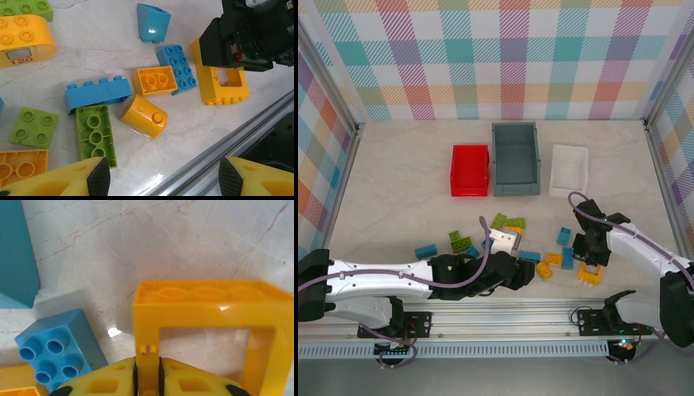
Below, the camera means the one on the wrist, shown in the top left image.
How much left-right adjustment before the fingers are lined up with the lime brick at column 95, row 133?
[A] 67 millimetres left [B] 67 millimetres right
A
Quick check: fingertips to the long blue brick at column 98, row 95, along the approach axis, how far?
[A] 172 millimetres [B] 251 millimetres [C] 366 millimetres [D] 118 millimetres
D
Estimate how far the long blue brick at column 98, row 95 sits to the left or right of the gripper tips.
[A] 64 millimetres right [B] 64 millimetres left
B
How far should the end effector advance along its axis to be level with the lime brick at column 95, row 133?
[A] 102 millimetres [B] 63 millimetres
A
